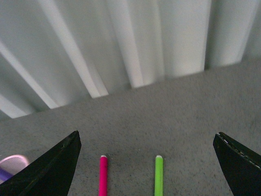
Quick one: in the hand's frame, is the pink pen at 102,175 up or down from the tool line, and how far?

Move 235mm down.

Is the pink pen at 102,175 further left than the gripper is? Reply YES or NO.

YES

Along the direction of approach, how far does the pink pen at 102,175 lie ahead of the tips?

137mm or so.

